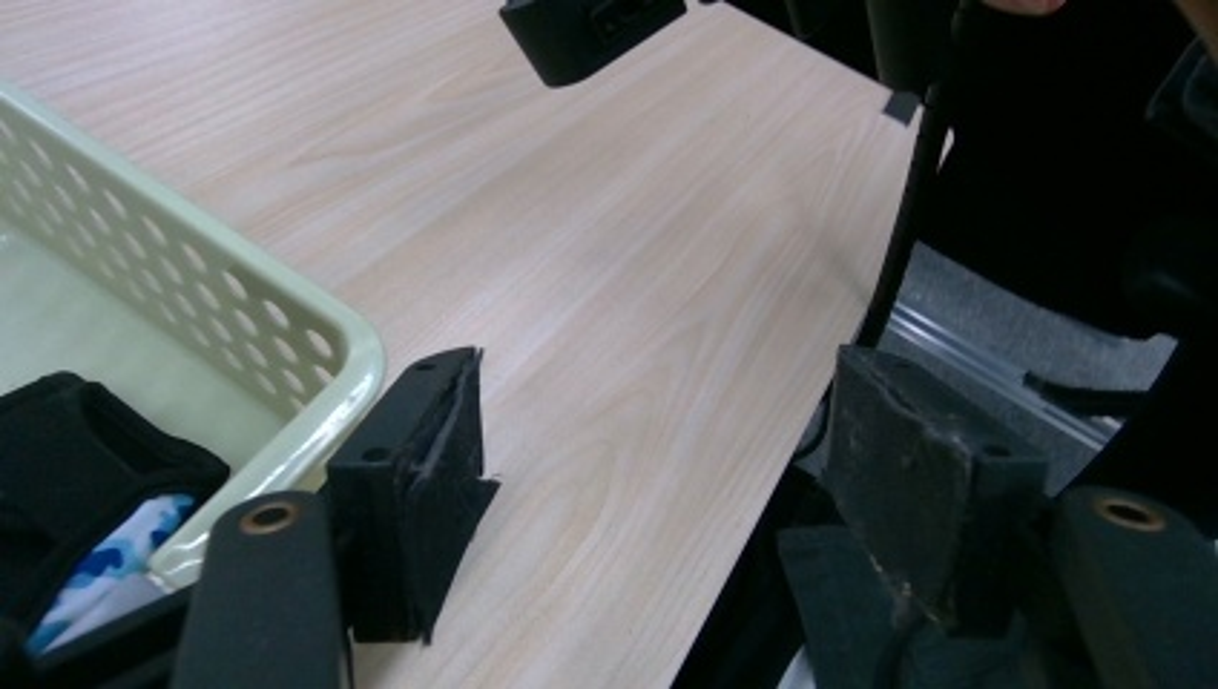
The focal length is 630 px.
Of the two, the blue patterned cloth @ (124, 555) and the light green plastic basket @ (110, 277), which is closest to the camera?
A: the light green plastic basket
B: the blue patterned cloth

B

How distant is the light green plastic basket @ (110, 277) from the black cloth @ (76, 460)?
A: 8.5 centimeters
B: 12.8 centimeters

A

